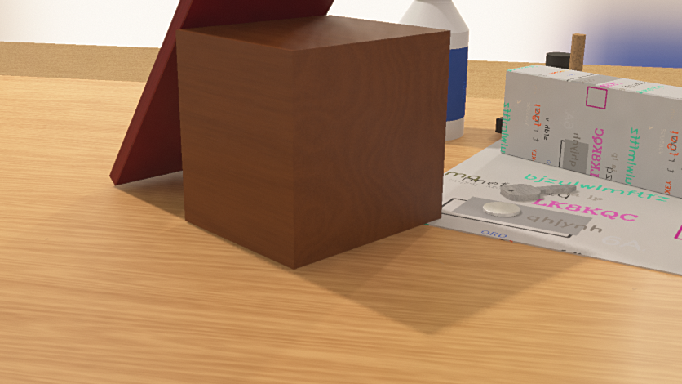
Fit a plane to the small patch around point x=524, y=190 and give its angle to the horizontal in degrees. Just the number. 1
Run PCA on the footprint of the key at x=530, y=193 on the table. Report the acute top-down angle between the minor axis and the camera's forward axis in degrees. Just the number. 16
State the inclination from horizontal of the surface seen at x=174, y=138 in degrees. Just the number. 52
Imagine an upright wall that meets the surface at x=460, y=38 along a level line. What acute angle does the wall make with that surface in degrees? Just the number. 0
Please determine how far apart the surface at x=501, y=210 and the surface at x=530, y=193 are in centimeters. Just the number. 3.5
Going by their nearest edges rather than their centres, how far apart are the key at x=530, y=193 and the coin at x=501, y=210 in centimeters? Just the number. 1.0
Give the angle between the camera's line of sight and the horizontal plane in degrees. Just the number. 18
